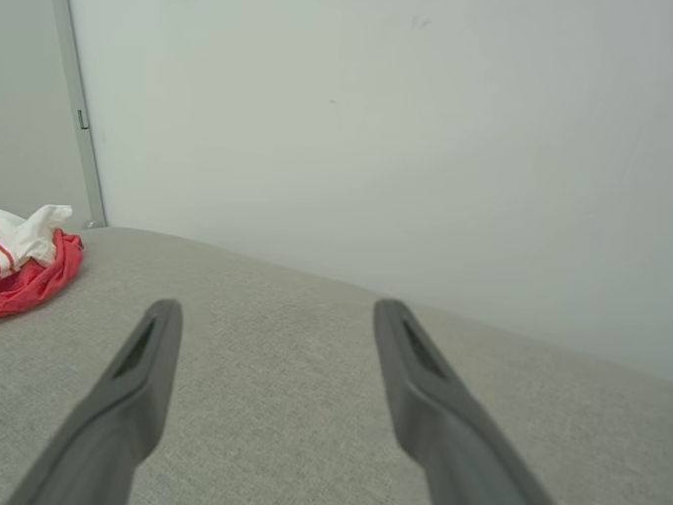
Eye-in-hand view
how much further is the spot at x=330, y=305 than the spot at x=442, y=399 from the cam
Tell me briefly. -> About 37.9 cm.
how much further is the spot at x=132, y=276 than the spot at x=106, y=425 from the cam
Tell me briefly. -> About 41.0 cm.
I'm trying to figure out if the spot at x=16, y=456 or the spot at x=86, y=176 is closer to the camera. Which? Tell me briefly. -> Should be the spot at x=16, y=456.
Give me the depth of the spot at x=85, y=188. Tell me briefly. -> Roughly 96.3 cm from the viewpoint.
